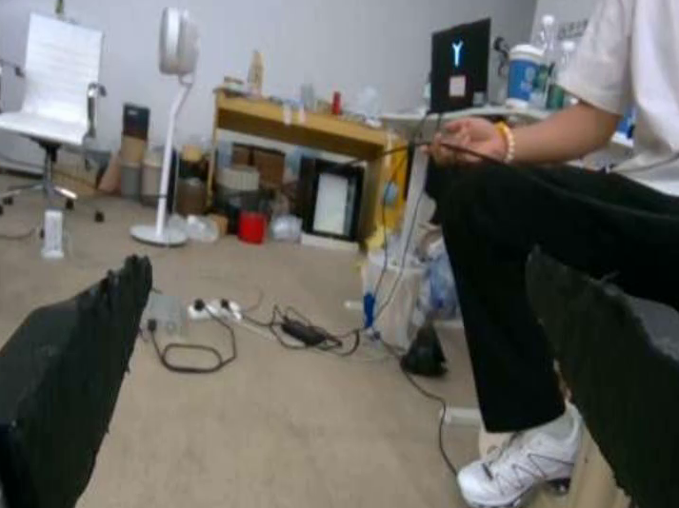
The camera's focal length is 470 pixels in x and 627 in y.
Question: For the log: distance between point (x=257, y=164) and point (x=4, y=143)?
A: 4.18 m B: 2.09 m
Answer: B

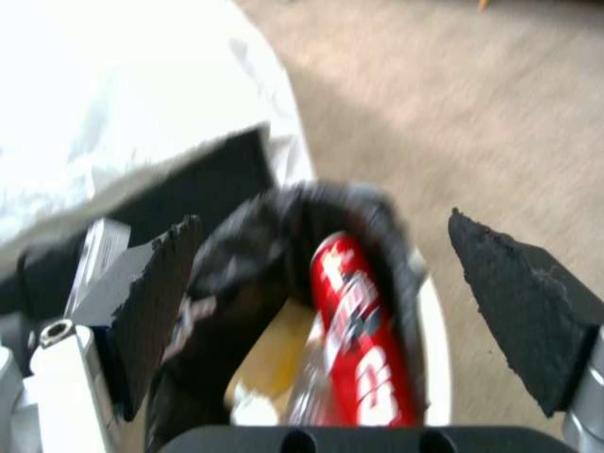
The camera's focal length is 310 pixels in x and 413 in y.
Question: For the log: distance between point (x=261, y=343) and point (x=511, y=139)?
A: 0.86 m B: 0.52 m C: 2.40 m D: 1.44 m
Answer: A

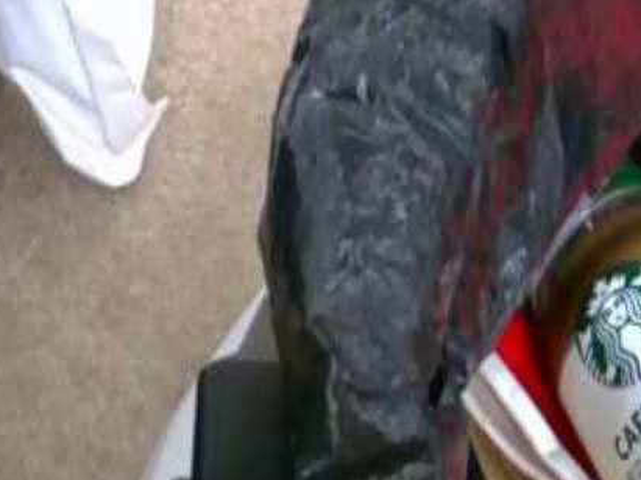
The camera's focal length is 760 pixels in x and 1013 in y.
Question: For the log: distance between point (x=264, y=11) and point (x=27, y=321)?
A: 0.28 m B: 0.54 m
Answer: A

